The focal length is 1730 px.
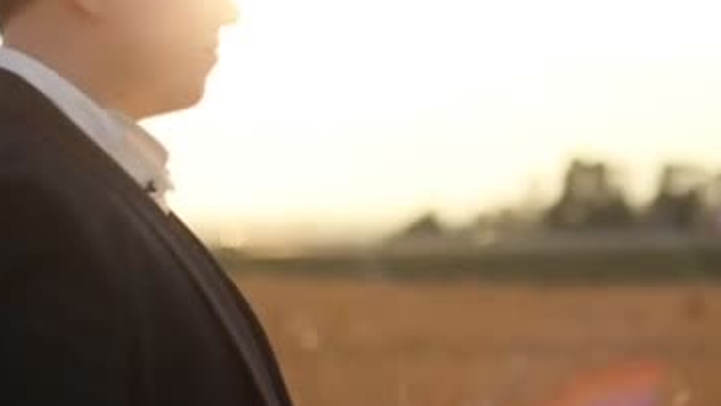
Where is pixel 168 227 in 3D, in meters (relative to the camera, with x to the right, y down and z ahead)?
(-0.26, 0.03, 2.37)

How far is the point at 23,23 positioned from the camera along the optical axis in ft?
7.73

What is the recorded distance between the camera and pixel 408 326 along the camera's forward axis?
66.6ft

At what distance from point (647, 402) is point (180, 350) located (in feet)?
26.6

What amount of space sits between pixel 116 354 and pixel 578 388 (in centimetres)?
970

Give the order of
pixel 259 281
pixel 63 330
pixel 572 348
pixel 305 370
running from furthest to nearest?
pixel 259 281 > pixel 572 348 > pixel 305 370 > pixel 63 330

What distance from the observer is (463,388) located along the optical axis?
37.2 ft

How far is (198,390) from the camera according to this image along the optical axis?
231cm

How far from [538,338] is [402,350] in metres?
3.61

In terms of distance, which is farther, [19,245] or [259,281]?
[259,281]

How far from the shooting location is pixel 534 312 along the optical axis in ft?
85.2

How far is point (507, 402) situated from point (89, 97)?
7.87 metres

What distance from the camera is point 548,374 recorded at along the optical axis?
12532 mm

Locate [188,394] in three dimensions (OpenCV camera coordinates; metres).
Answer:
(-0.23, 0.26, 2.31)

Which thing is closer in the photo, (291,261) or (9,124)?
(9,124)

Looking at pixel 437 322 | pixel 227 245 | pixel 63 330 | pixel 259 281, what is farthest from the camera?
pixel 259 281

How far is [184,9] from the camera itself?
2388mm

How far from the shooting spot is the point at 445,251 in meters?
73.2

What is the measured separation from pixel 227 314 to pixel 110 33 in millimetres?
410

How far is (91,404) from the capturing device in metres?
2.13

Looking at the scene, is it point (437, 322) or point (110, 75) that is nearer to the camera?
point (110, 75)

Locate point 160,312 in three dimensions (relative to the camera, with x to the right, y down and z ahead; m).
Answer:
(-0.26, 0.14, 2.28)

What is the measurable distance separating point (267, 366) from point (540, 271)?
177 feet
